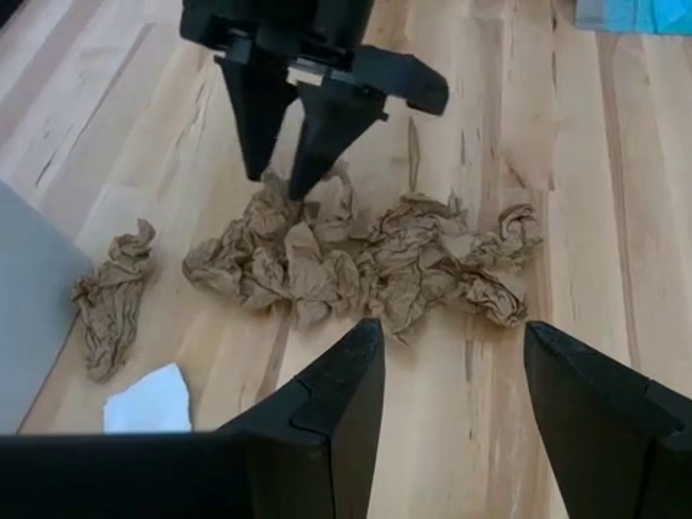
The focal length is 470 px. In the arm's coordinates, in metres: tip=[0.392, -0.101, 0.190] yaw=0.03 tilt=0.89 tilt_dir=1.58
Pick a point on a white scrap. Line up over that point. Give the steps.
White scrap: pixel (147, 404)
Going straight down, the gripper lands at: (431, 464)
Error right in the picture ~ -0.172 m
Error up in the picture ~ 0.033 m
Picture right, in the arm's axes = (cos(yaw), sin(yaw)) = (cos(0.03), sin(0.03)) = (1.000, 0.030)
Picture up, in the arm's axes = (-sin(yaw), cos(yaw)) = (-0.030, 1.000)
Move = error right * picture right + error up * picture up = -0.172 * (1.000, 0.030) + 0.033 * (-0.030, 1.000) = (-0.173, 0.028) m
New position = tip + move = (0.392, -0.101) + (-0.173, 0.028) = (0.219, -0.073) m
Distance to move = sqrt((-0.173)**2 + 0.028**2) = 0.175 m
Lined up already (within 0.02 m)? 0.175 >= 0.02, so no
